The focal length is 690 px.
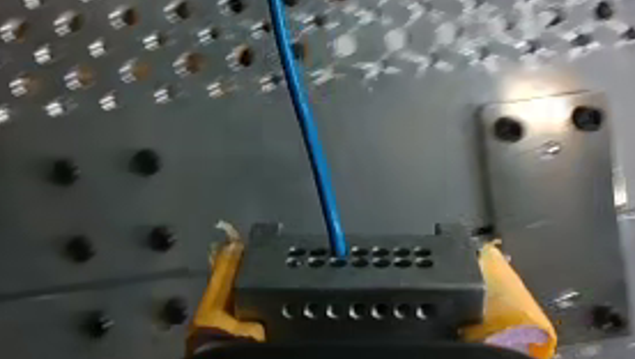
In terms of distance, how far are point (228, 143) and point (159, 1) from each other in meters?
0.058

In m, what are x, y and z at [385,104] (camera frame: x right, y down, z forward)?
(0.026, -0.029, 0.264)

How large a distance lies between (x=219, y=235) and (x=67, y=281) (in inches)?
2.37

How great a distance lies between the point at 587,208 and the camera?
0.265m

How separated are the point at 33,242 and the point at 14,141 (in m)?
0.039

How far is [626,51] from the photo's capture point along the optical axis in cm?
26.3

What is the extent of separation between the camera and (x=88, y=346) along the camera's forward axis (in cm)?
27.4

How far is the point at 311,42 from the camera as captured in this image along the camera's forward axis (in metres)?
0.260

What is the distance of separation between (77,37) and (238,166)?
0.075 m

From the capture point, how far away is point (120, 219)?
0.268 meters

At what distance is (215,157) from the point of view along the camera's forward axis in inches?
10.44

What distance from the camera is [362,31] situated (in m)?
0.260

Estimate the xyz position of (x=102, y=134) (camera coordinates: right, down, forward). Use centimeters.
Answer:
(-8.0, -1.7, 26.3)

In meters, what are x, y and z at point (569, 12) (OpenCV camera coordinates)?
(0.096, -0.063, 0.260)

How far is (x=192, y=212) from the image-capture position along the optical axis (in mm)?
268

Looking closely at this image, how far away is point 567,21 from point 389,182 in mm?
91

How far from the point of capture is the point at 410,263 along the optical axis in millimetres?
117

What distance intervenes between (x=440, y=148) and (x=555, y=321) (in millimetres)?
83
